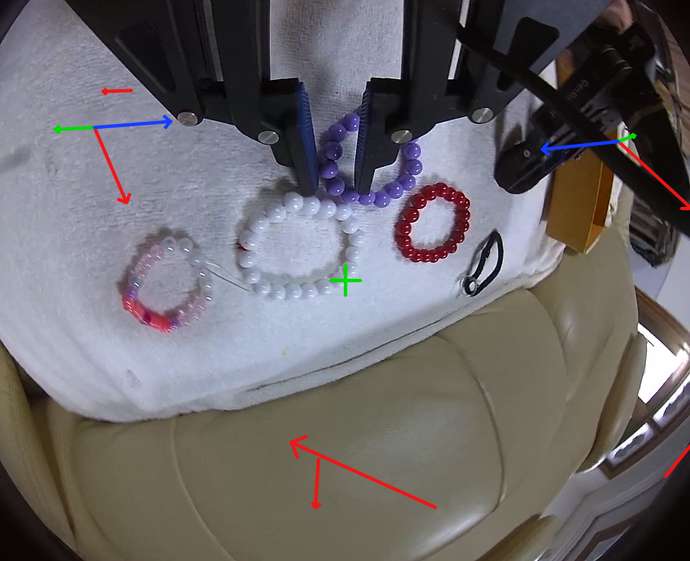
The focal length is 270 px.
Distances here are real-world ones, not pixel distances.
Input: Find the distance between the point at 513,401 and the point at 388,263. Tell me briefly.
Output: Around 218 mm.
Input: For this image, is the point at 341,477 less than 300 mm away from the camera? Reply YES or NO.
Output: YES
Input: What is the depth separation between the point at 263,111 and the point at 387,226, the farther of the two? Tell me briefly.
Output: Around 90 mm deeper.
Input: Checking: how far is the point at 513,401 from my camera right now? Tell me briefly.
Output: It's 206 mm away.
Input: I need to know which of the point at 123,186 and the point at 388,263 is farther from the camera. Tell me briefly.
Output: The more distant is the point at 388,263.
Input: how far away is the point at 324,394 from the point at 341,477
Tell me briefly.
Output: They're about 73 mm apart.
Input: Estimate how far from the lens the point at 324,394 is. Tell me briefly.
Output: The point at 324,394 sits about 194 mm away.
